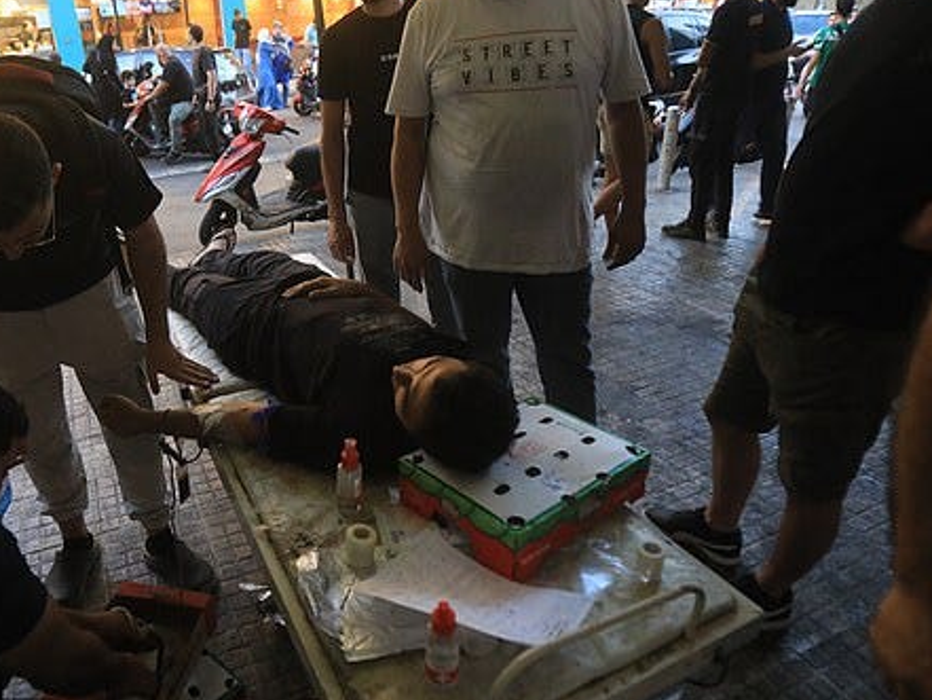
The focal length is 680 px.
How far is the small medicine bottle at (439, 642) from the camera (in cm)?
107.6
